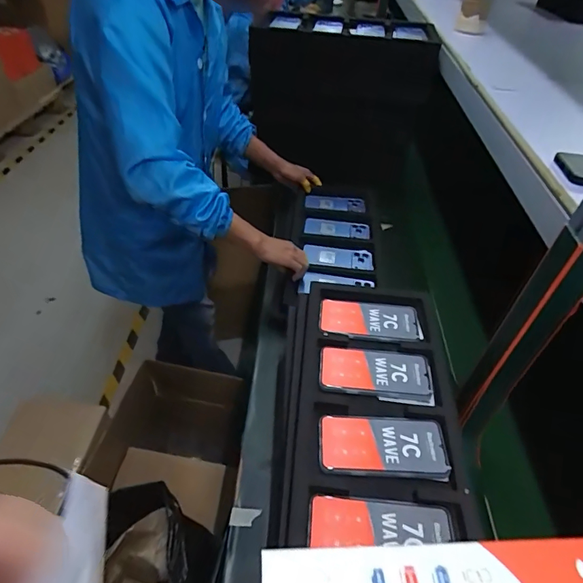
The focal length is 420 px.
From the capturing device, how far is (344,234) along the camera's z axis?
1082 mm

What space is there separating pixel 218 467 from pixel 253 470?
41.1 cm

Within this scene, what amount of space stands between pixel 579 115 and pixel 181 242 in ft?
3.531

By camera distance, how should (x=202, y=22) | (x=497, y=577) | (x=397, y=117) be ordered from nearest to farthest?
(x=497, y=577) → (x=202, y=22) → (x=397, y=117)

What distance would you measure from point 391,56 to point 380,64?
0.042 m

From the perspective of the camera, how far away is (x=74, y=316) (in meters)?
1.952

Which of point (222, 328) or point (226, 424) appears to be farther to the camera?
point (222, 328)

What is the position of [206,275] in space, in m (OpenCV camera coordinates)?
(-0.257, -0.048, 1.284)

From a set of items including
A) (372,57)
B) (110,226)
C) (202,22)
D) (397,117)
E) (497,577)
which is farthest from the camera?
(397,117)

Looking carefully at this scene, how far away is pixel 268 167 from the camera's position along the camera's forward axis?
1183 millimetres

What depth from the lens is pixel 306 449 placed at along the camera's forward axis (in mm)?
566

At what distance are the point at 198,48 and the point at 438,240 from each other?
881mm

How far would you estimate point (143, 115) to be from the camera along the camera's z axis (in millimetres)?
711

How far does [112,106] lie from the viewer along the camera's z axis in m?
0.721

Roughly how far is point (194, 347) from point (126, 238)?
52.8 centimetres

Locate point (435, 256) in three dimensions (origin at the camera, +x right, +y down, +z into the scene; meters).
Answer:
(0.465, -0.113, 1.364)

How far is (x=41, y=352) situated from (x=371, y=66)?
1761mm

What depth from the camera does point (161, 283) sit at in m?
1.080

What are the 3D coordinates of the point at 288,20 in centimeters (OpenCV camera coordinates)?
(-0.9, -77.3, 120.6)

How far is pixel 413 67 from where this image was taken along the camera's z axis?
3.690ft

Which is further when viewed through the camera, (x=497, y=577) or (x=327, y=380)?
(x=327, y=380)

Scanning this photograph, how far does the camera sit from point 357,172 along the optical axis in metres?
1.796

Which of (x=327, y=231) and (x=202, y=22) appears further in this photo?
(x=327, y=231)
